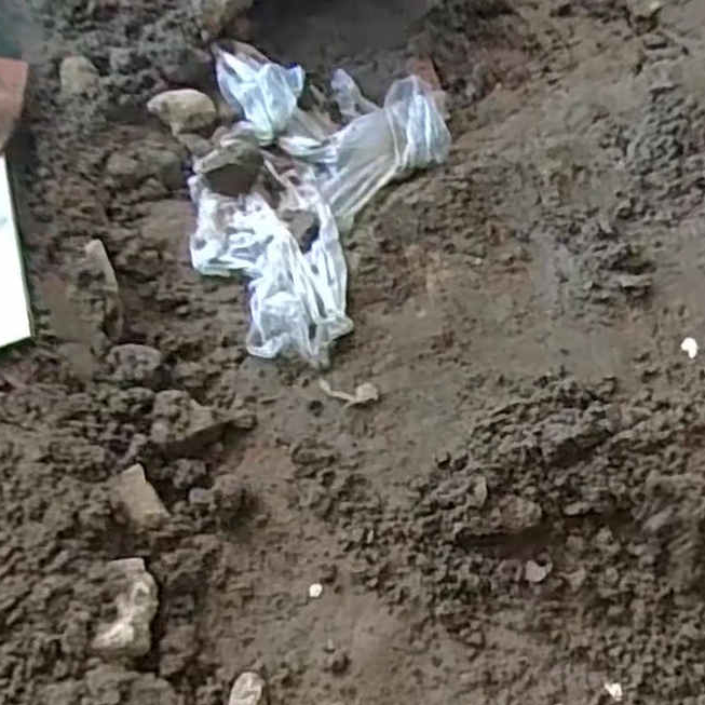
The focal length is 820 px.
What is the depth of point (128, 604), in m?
0.578
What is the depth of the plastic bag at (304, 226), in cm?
78.1
